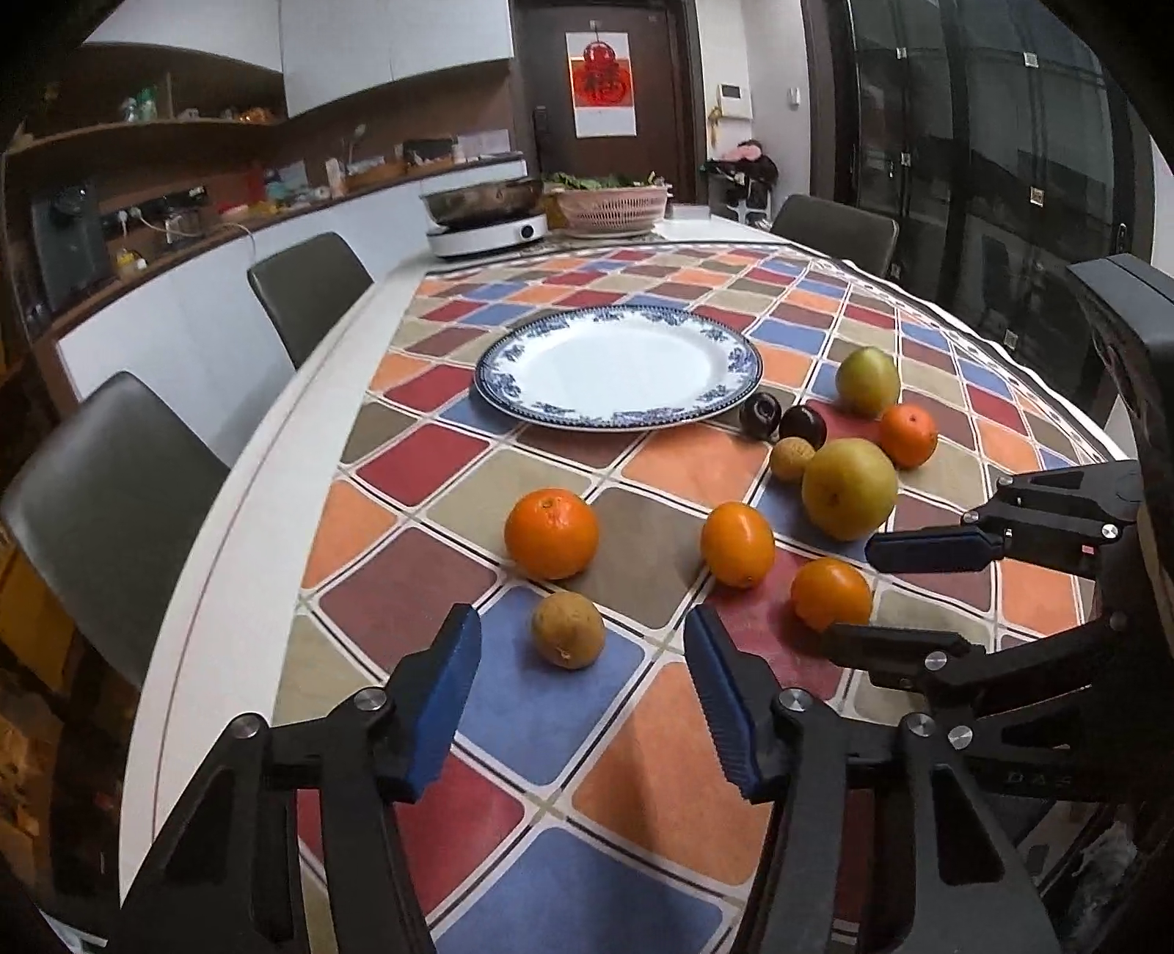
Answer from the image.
**Question:** How far away does the orange near x=552, y=531 sit from the point where this was shot? In centimetres, please. A rough figure will do. Digits only.
**Answer:** 18

**Question:** Give your best guess for how wide the orange near x=552, y=531 is. In centimetres, please. A rough figure will do. Digits only.
**Answer:** 4

